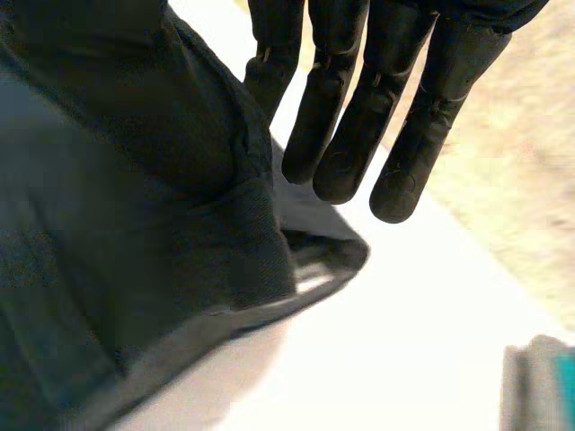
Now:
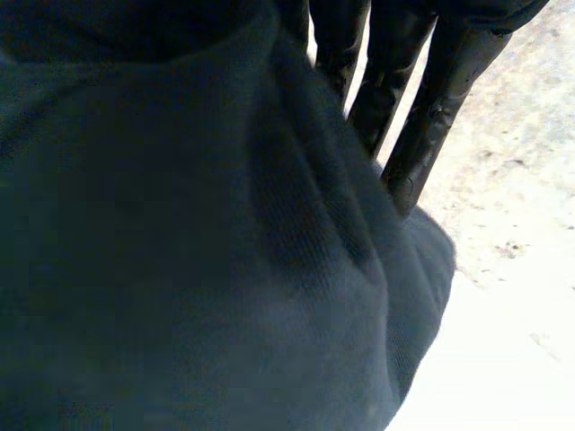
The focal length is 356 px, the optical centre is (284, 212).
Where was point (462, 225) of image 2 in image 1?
hidden
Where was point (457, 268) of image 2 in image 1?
hidden
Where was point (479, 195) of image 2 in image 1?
hidden
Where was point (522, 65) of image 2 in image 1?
out of view
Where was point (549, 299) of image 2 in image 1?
[466, 185]
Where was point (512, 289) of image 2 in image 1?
[441, 179]
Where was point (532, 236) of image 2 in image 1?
[458, 135]
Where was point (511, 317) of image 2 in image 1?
[439, 201]
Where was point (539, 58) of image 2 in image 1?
out of view
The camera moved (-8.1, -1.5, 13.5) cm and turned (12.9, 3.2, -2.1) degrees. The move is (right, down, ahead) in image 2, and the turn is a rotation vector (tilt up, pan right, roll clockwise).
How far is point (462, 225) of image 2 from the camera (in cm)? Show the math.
In image 1: hidden, so can't triangulate
Depth: about 52.0 cm
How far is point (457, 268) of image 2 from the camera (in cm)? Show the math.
In image 1: hidden, so can't triangulate
Depth: about 52.0 cm
